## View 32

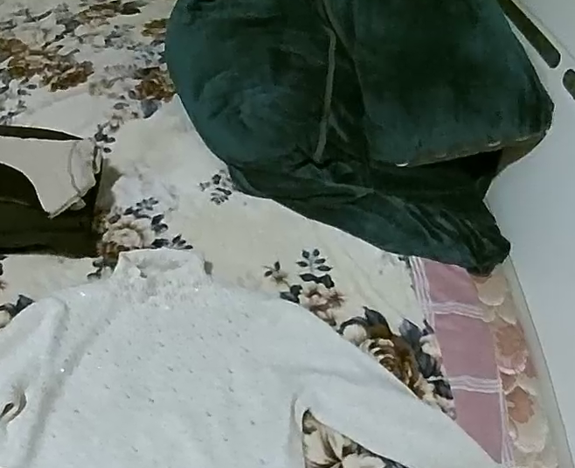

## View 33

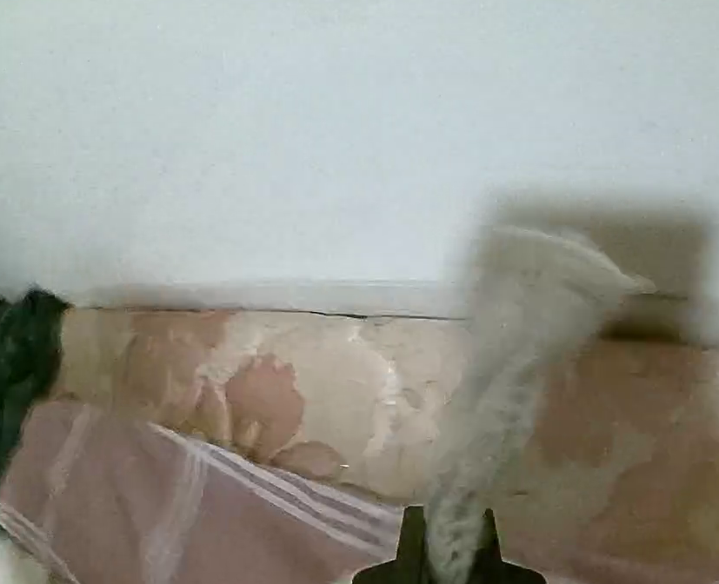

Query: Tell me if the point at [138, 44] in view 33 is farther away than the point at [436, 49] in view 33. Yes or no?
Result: Yes
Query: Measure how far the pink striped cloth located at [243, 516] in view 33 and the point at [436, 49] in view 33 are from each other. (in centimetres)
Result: ~16.8 centimetres
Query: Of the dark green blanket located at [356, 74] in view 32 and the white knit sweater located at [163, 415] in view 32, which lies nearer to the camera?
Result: It's the white knit sweater.
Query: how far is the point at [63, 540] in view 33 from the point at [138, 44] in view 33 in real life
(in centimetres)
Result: About 22.7 centimetres.
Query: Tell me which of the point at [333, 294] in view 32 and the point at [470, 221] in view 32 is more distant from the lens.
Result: It's the point at [470, 221] in view 32.
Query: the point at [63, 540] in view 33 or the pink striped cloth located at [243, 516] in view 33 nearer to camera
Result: The pink striped cloth located at [243, 516] in view 33 is nearer the lens.
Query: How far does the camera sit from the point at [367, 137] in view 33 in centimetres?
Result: Roughly 17.9 centimetres from the viewpoint.
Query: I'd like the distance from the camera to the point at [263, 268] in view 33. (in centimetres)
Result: 26.0 centimetres, roughly.
